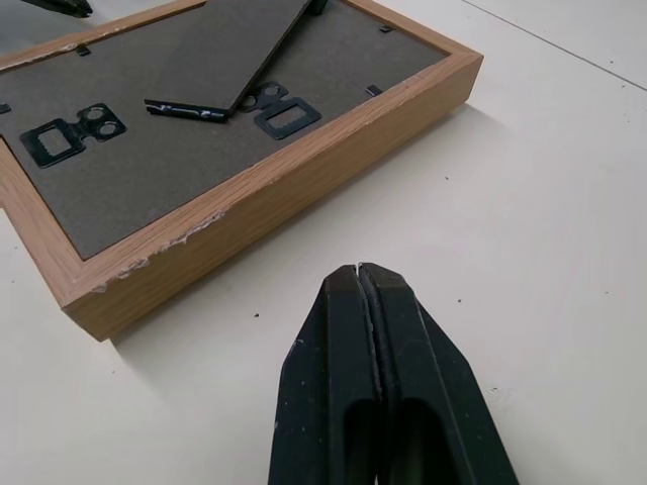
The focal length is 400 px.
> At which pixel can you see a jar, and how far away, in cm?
I can't answer that: there isn't a jar in the photo.
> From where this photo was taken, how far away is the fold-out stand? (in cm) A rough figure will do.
16 cm
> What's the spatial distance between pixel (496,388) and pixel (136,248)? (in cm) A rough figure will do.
10 cm
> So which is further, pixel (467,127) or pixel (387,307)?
Pixel (467,127)
